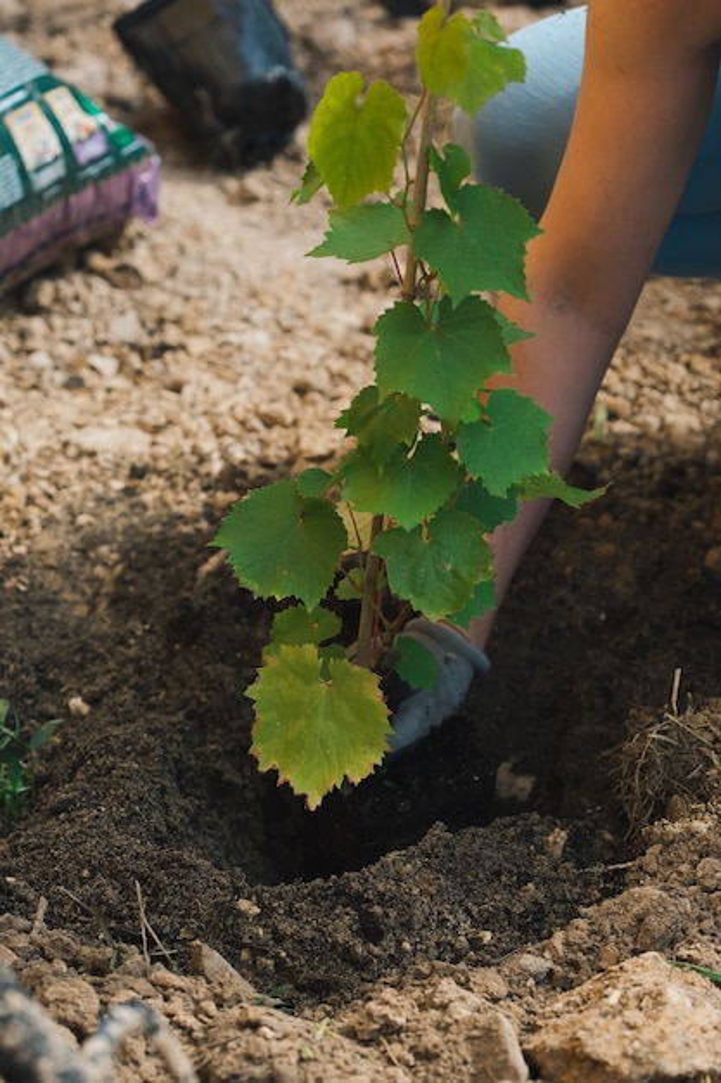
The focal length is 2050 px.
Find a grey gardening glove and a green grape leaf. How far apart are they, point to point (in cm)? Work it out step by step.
Grey gardening glove: pixel (445, 689), depth ≈ 157.4 cm
Green grape leaf: pixel (317, 722), depth ≈ 137.1 cm
Difference across the image ≈ 9.4 cm
Depth difference = 157.4 - 137.1 = 20.3 cm
Total distance = sqrt(difference across the image^2 + depth difference^2) = sqrt(9.4^2 + 20.3^2) = 22.4 cm
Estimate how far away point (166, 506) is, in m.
1.83
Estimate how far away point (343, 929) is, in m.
1.38
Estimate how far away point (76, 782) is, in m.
1.53
